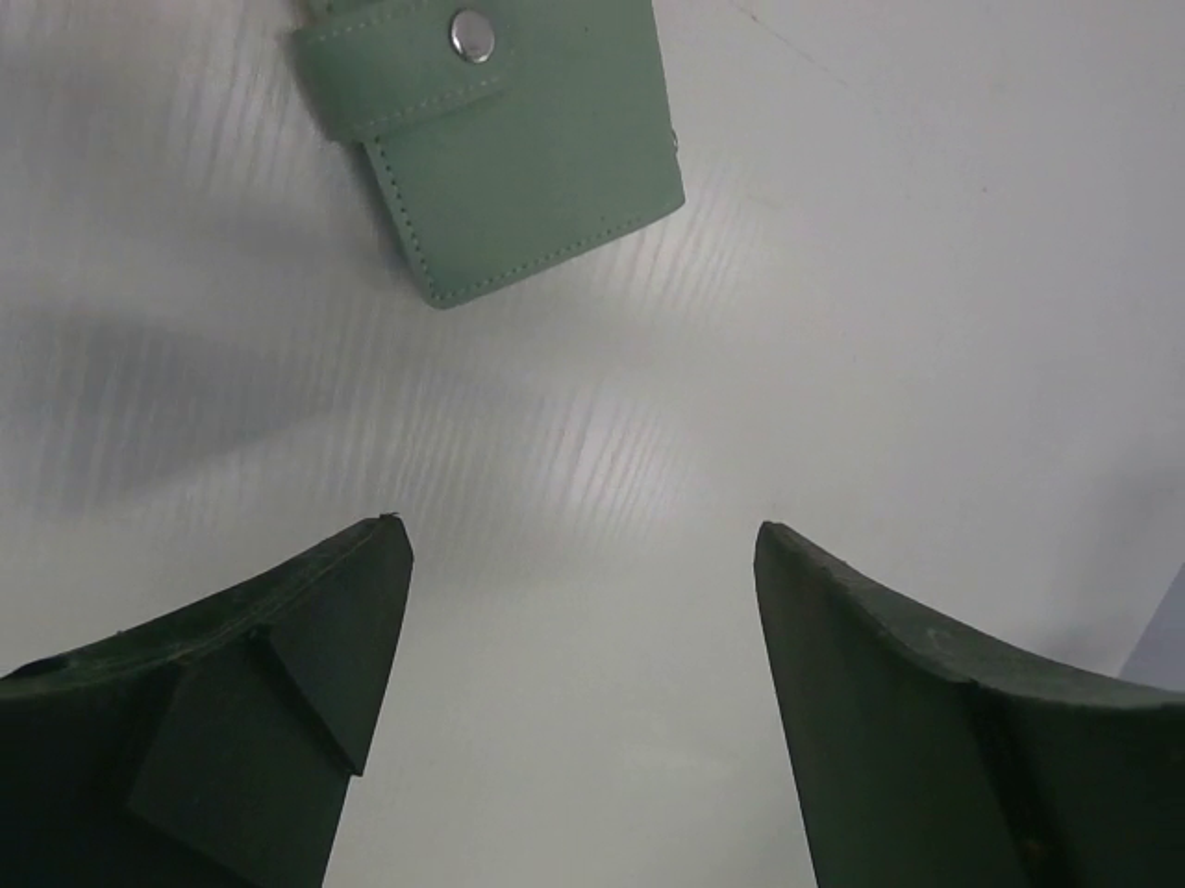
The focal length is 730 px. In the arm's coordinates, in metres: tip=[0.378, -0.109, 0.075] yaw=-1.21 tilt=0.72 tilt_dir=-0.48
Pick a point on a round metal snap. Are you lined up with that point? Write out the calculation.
Round metal snap: pixel (471, 32)
Spot straight below the gripper: (451, 426)
Offset right in the image ≈ 0.004 m
Offset up in the image ≈ 0.090 m
Image right, in the arm's axes = (cos(yaw), sin(yaw)) = (cos(-1.21), sin(-1.21)) = (0.353, -0.936)
Image up, in the arm's axes = (-sin(yaw), cos(yaw)) = (0.936, 0.353)
Move = offset right * image right + offset up * image up = 0.004 * (0.353, -0.936) + 0.090 * (0.936, 0.353) = (0.086, 0.028) m
Goal = tip + move = (0.378, -0.109) + (0.086, 0.028) = (0.464, -0.081) m
Length of the move = sqrt(0.086^2 + 0.028^2) = 0.090 m
Lined up (within 0.02 m)? 0.090 >= 0.02, so no
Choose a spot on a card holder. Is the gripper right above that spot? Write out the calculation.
Card holder: pixel (508, 121)
Spot straight below the gripper: (451, 426)
Offset right in the image ≈ 0.012 m
Offset up in the image ≈ 0.075 m
Image right, in the arm's axes = (cos(yaw), sin(yaw)) = (cos(-1.21), sin(-1.21)) = (0.353, -0.936)
Image up, in the arm's axes = (-sin(yaw), cos(yaw)) = (0.936, 0.353)
Move = offset right * image right + offset up * image up = 0.012 * (0.353, -0.936) + 0.075 * (0.936, 0.353) = (0.074, 0.015) m
Goal = tip + move = (0.378, -0.109) + (0.074, 0.015) = (0.452, -0.094) m
Length of the move = sqrt(0.074^2 + 0.015^2) = 0.076 m
Lined up (within 0.02 m)? 0.076 >= 0.02, so no
